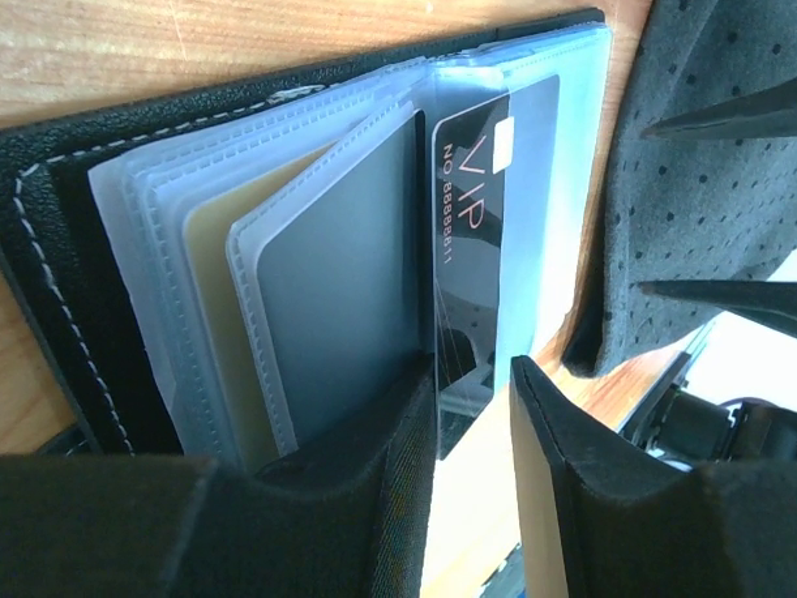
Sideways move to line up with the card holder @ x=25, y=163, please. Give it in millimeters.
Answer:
left 47 mm
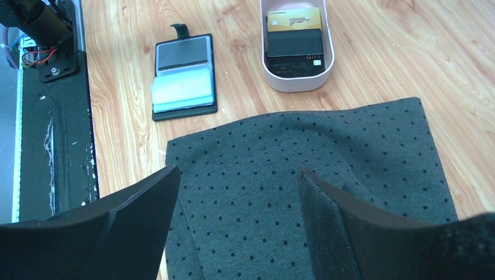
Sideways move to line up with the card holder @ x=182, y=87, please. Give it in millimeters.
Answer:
left 92 mm
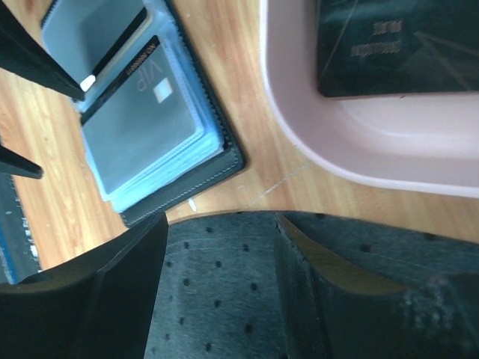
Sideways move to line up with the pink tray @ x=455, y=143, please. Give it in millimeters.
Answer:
right 80 mm
